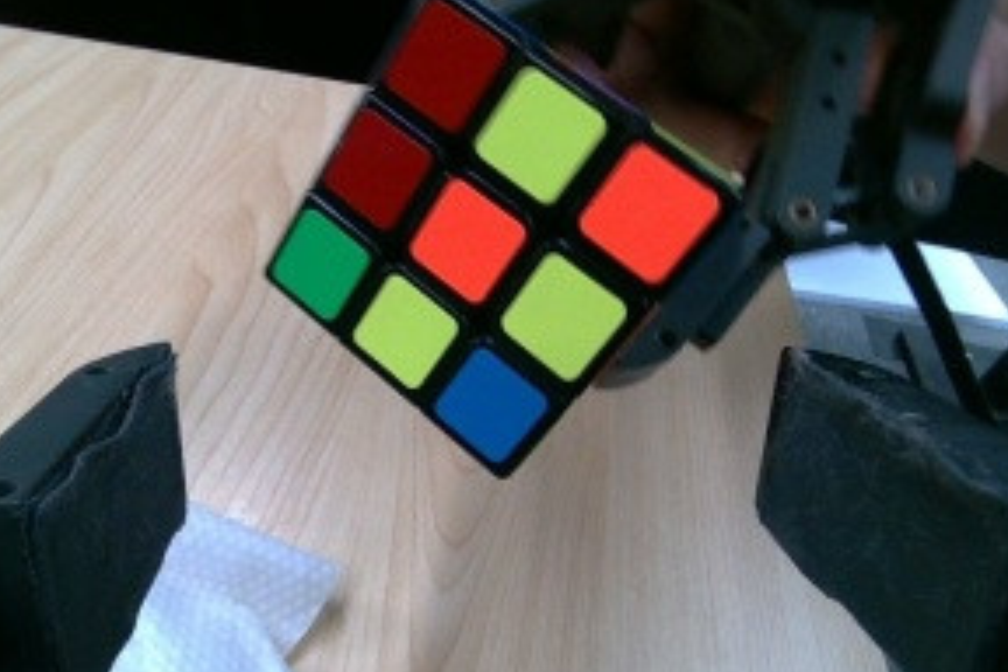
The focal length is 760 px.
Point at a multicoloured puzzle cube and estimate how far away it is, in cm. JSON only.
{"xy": [505, 218], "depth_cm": 12.0}
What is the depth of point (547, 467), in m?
0.259
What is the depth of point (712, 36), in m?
0.177
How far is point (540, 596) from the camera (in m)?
0.223
